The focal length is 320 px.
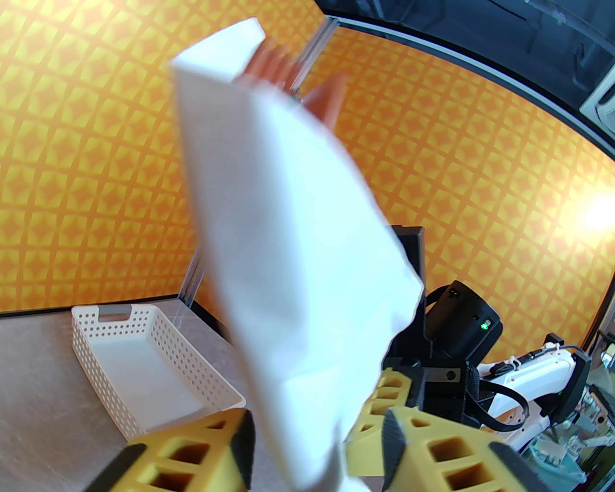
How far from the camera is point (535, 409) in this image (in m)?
0.334

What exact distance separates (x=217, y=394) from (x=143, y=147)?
49.6 centimetres

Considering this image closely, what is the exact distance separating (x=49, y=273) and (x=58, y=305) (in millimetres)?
88

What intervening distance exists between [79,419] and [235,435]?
0.457 m

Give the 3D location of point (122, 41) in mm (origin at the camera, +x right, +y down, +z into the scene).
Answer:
(-321, -369, 375)

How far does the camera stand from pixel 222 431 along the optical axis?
72 mm

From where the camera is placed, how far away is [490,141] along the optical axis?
2.040ft

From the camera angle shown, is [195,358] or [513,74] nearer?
[195,358]

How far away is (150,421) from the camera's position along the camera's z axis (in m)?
0.420

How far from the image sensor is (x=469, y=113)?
2.095 feet

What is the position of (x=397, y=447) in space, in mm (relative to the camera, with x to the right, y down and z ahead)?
(23, 49, 70)

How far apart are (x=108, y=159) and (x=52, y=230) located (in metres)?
0.175

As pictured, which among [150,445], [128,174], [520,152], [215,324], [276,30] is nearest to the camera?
[150,445]

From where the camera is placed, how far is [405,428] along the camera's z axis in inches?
2.71

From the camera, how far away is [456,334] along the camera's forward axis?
233mm

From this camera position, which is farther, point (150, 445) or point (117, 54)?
point (117, 54)

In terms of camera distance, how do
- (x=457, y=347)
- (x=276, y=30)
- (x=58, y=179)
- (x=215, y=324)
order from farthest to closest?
(x=215, y=324) → (x=276, y=30) → (x=58, y=179) → (x=457, y=347)

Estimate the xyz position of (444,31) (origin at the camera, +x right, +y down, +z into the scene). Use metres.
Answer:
(1.150, -1.914, 2.016)

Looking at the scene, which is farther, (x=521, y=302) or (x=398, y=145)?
(x=398, y=145)

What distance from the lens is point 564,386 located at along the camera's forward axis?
30.3 centimetres

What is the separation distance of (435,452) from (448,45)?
8.290 ft

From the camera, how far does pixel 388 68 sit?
708 millimetres

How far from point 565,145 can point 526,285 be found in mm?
364
